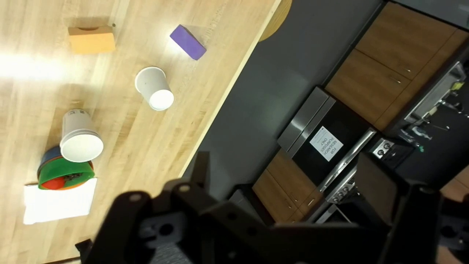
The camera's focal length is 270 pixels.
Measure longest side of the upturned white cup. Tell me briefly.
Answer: 11.4 cm or so.
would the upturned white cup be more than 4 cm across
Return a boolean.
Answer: True
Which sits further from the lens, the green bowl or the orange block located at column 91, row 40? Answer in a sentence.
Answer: The green bowl is the more distant one.
